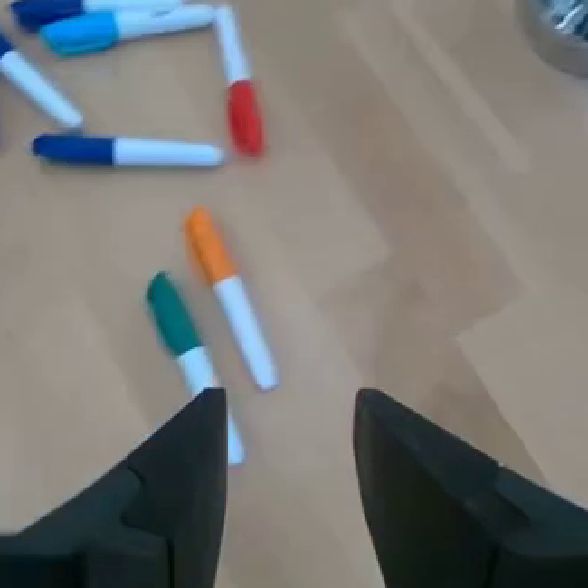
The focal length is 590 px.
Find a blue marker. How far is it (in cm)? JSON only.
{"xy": [80, 151], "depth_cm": 27.4}
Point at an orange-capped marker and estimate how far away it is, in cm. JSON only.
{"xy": [208, 250], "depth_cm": 26.7}
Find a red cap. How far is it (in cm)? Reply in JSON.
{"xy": [245, 114], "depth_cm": 28.8}
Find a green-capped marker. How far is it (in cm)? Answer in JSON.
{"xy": [163, 299], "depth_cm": 25.8}
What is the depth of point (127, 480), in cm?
7.0
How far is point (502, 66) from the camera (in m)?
0.323
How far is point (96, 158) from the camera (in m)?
0.276
